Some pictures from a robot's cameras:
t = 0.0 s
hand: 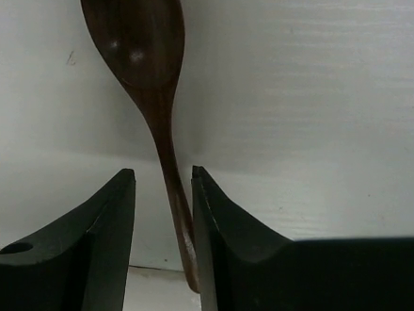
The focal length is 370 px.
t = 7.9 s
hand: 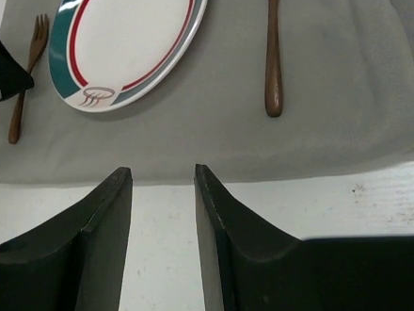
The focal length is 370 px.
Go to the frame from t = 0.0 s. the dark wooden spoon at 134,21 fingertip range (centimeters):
6.2
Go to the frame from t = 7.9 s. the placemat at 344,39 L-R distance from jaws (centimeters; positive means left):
-11.0
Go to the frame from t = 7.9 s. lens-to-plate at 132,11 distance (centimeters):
36.7
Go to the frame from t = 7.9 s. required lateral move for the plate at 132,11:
left
